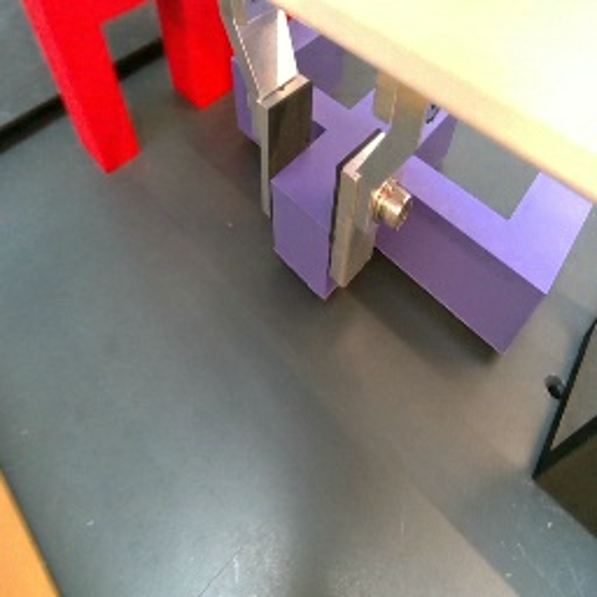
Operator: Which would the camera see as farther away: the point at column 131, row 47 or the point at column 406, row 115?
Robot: The point at column 131, row 47
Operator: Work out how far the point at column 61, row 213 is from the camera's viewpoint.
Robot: ~0.182 metres
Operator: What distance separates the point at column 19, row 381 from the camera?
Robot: ~0.141 metres
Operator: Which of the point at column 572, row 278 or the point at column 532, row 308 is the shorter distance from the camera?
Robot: The point at column 532, row 308
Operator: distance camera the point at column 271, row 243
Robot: ~0.173 metres
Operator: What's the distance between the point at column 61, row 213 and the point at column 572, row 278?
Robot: ~0.245 metres
